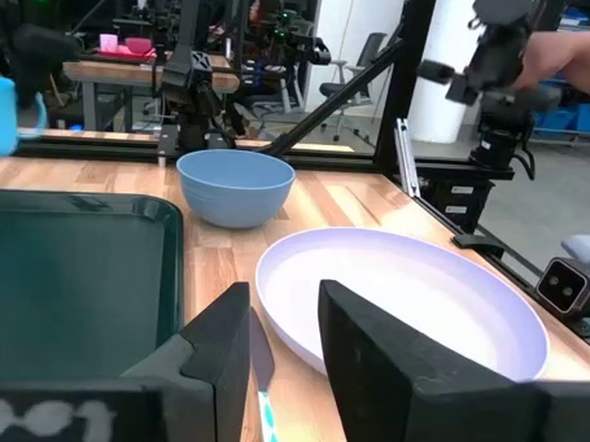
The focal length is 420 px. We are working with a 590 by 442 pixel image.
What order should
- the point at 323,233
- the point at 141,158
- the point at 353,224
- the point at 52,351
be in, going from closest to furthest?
the point at 52,351
the point at 323,233
the point at 353,224
the point at 141,158

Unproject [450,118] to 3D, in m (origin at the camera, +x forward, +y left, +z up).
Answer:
(3.839, -1.348, 0.896)

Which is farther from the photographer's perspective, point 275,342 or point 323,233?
point 323,233

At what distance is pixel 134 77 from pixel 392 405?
6.079ft

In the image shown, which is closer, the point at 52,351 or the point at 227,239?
the point at 52,351

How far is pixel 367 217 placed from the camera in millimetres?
639

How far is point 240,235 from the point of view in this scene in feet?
1.721

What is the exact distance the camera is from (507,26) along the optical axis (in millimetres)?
495

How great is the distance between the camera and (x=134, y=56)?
1.727 m

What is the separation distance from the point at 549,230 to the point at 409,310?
9.409 ft

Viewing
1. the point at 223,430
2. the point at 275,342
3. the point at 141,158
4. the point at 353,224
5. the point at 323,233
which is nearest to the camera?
the point at 223,430

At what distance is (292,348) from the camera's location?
0.325m

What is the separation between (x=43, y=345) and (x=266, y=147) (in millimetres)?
551

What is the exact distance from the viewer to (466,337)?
409 mm

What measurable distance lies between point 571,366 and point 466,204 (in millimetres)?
535

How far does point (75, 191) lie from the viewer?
1.868ft

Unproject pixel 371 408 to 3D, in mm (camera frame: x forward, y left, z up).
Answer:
(76, -13, -33)

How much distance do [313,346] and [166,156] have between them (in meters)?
0.496

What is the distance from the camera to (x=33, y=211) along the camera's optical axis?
1.597 feet

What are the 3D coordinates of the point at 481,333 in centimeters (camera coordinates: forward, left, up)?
(41.6, -17.6, -10.7)

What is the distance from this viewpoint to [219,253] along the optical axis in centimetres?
47.6

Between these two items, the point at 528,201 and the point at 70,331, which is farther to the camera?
the point at 528,201

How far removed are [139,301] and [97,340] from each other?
0.059m
